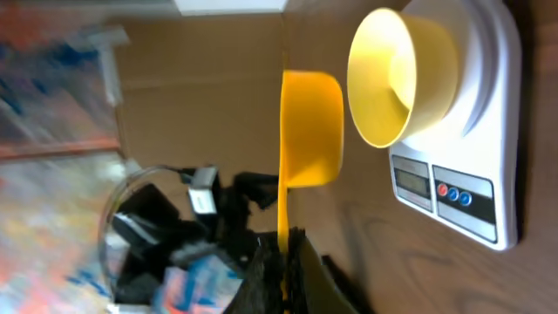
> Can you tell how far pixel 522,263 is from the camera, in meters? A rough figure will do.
0.22 meters.
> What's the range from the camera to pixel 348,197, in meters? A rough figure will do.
0.56 meters.
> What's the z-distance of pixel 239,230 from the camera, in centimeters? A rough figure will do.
36 centimeters.
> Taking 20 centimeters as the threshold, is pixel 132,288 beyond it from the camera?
Yep.
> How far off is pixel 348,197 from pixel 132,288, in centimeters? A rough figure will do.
39 centimeters.
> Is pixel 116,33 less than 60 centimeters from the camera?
Nope.
